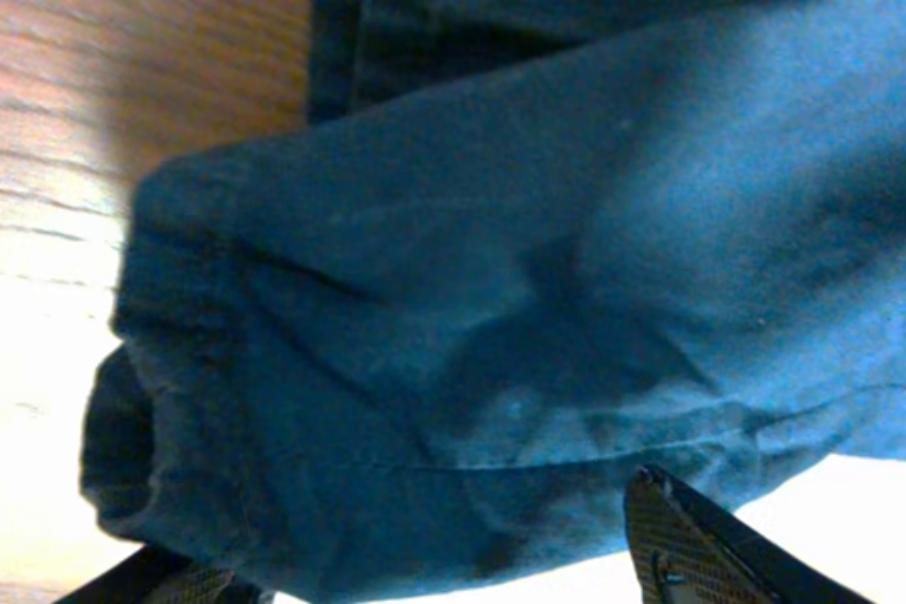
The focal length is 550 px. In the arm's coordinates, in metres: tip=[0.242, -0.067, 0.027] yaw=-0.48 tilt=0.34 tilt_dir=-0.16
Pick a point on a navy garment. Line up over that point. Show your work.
Navy garment: pixel (604, 252)
Spot straight below the gripper: (404, 395)
Offset right in the picture ≈ 0.047 m
Offset up in the picture ≈ 0.033 m
Picture right, in the arm's axes = (cos(yaw), sin(yaw)) = (cos(-0.48), sin(-0.48)) = (0.887, -0.462)
Picture up, in the arm's axes = (-sin(yaw), cos(yaw)) = (0.462, 0.887)
Move = offset right * picture right + offset up * picture up = 0.047 * (0.887, -0.462) + 0.033 * (0.462, 0.887) = (0.057, 0.008) m
Target = tip + move = (0.242, -0.067) + (0.057, 0.008) = (0.299, -0.059) m
Length of the move = sqrt(0.057^2 + 0.008^2) = 0.058 m
Lined up already (within 0.02 m)? 0.058 >= 0.02, so no
